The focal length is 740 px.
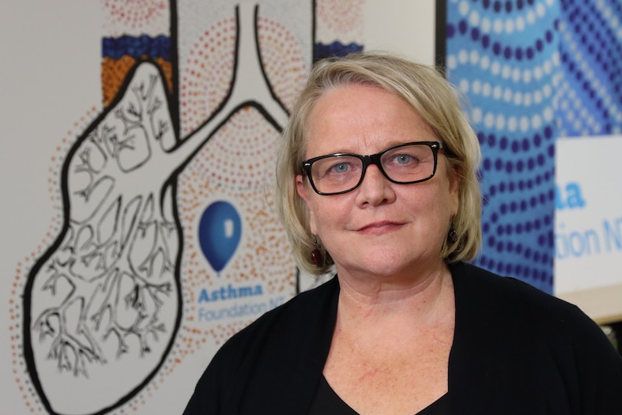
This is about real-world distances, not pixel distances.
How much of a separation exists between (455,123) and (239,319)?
1227mm

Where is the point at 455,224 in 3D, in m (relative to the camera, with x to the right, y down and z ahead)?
(0.31, 0.04, 1.58)

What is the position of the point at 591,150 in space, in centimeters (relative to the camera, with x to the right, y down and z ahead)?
(149, -30, 391)

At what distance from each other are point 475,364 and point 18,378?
131cm

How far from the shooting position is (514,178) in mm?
3296

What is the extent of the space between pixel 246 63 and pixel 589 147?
225 cm

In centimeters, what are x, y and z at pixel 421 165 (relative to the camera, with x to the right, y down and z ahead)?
(22, -8, 144)

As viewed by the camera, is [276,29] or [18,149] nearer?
[18,149]

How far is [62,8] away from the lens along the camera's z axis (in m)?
2.05

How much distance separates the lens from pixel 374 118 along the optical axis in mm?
1424

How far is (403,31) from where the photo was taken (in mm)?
2766

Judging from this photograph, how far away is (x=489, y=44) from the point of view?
3128 mm

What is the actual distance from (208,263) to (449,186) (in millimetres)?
1060

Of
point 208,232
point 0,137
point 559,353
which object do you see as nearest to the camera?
point 559,353

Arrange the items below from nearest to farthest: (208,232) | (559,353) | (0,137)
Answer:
(559,353), (0,137), (208,232)

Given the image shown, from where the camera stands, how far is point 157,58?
2223mm

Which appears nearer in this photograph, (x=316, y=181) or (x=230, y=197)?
(x=316, y=181)

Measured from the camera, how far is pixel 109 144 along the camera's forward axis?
214 cm

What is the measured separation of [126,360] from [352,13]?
4.59 ft

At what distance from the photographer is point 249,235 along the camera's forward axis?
2458mm

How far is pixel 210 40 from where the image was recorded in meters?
2.32

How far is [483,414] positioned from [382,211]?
402 millimetres

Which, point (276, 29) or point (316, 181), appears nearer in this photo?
point (316, 181)
